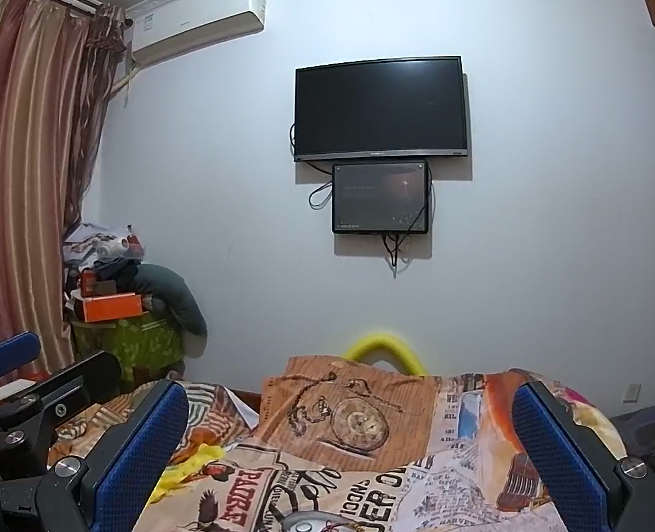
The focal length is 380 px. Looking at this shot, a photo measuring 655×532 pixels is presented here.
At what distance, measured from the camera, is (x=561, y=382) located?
1.42 metres

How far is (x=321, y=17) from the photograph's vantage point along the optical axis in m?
1.62

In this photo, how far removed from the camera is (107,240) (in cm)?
174.7

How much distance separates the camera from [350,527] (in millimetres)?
402

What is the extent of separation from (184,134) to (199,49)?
1.704 feet

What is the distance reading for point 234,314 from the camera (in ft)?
6.14

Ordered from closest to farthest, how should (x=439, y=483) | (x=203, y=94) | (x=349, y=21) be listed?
(x=439, y=483) → (x=349, y=21) → (x=203, y=94)

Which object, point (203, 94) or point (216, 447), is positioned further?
point (203, 94)

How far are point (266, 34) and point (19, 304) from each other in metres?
1.83

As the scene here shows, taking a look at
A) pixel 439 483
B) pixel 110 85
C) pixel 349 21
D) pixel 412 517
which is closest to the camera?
pixel 412 517

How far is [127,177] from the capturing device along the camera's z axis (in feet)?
6.71

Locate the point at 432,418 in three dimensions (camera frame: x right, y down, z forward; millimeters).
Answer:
(248, 363, 840)

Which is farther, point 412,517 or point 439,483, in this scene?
point 439,483

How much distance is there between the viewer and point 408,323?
1.62m

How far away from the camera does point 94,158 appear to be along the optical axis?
80.48 inches

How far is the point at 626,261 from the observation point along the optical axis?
1296 mm

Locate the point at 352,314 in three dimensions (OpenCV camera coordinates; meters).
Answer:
(0.109, 0.216, 1.691)

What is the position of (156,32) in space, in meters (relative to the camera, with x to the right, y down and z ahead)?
(-0.999, -1.349, 1.769)

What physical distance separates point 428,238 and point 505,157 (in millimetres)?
479

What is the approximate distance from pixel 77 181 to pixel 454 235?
6.842 ft

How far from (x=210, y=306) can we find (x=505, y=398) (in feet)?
4.94

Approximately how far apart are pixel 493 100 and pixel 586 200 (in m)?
0.58
